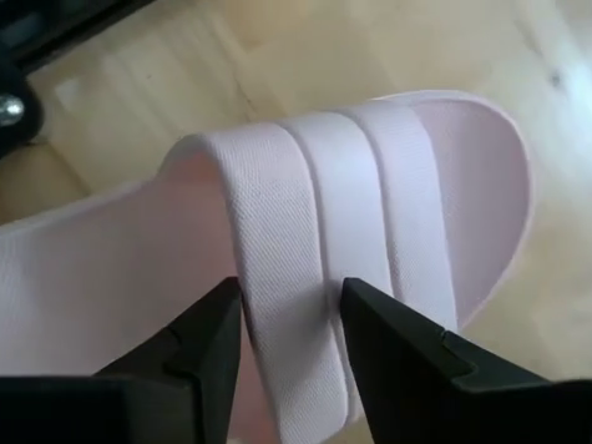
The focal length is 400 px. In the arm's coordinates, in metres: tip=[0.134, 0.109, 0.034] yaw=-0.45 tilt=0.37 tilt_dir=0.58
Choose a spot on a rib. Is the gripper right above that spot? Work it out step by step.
Rib: pixel (286, 287)
Going straight down, the gripper lands at: (300, 298)
Gap right in the image ≈ -0.005 m
Gap up in the image ≈ 0.004 m
Image right, in the arm's axes = (cos(yaw), sin(yaw)) = (cos(-0.45), sin(-0.45)) = (0.900, -0.435)
Image up, in the arm's axes = (-sin(yaw), cos(yaw)) = (0.435, 0.900)
Move = gap right * image right + gap up * image up = -0.005 * (0.900, -0.435) + 0.004 * (0.435, 0.900) = (-0.003, 0.006) m
Goal = tip + move = (0.134, 0.109) + (-0.003, 0.006) = (0.131, 0.115) m
Length of the move = sqrt((-0.003)^2 + 0.006^2) = 0.007 m
Lined up (within 0.02 m)? 0.007 < 0.02, so yes
